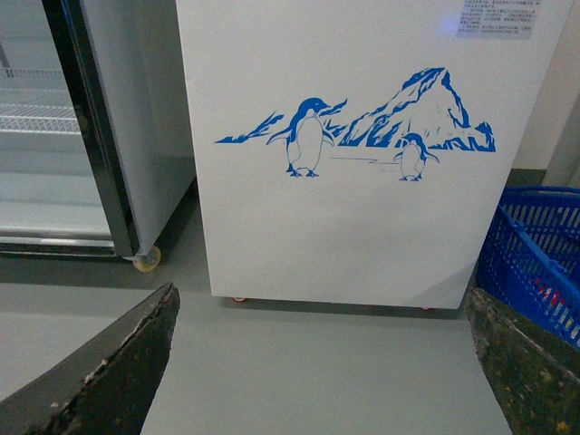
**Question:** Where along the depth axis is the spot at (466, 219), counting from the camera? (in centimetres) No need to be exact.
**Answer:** 60

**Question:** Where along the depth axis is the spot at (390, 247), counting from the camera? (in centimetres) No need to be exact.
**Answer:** 63

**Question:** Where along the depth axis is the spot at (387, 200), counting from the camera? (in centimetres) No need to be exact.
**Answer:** 59

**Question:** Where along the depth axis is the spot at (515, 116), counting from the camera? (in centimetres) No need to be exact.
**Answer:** 51

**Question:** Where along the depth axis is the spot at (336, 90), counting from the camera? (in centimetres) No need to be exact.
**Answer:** 51

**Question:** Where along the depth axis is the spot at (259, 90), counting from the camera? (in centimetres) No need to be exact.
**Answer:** 52

